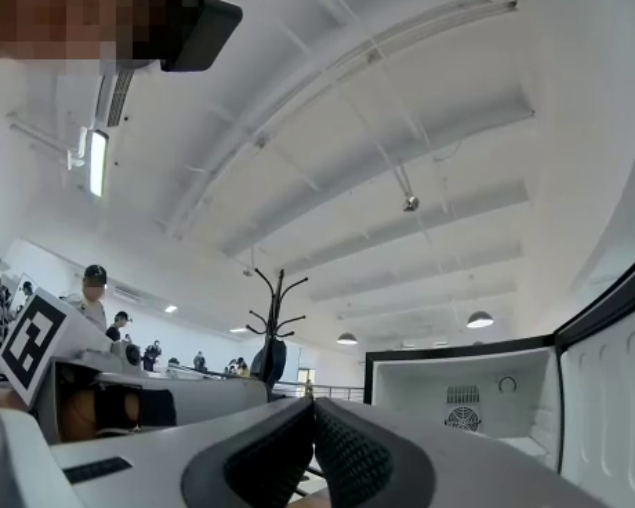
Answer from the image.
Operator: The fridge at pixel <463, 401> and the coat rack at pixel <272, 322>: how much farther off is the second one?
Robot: 0.89 m
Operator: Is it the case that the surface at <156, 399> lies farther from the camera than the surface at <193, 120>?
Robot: No
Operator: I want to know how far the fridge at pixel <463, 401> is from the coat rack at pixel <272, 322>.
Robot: 1.18 m
